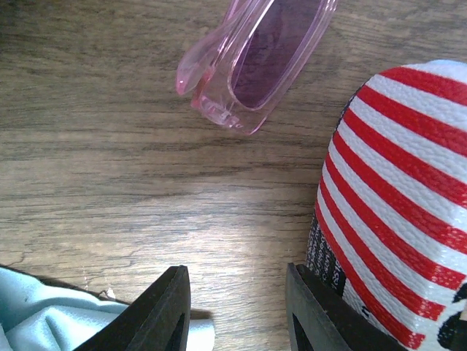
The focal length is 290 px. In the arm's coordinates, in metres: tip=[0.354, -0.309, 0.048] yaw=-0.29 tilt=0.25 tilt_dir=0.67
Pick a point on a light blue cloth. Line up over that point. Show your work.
Light blue cloth: at (42, 317)
Going straight down, the gripper lands at: (225, 234)
Offset right in the picture ≈ -0.081 m
Offset up in the picture ≈ -0.030 m
Picture right, in the arm's axes = (cos(yaw), sin(yaw)) = (cos(-0.29), sin(-0.29)) = (0.958, -0.286)
Picture up, in the arm's axes = (-sin(yaw), cos(yaw)) = (0.286, 0.958)
Move = offset right × picture right + offset up × picture up = -0.081 × (0.958, -0.286) + (-0.030) × (0.286, 0.958) = (-0.086, -0.006) m
New position = tip + move = (0.354, -0.309) + (-0.086, -0.006) = (0.268, -0.315) m
Length of the move = √((-0.086)² + (-0.006)²) = 0.086 m
Lined up already (within 0.02 m)? 0.086 ≥ 0.02, so no
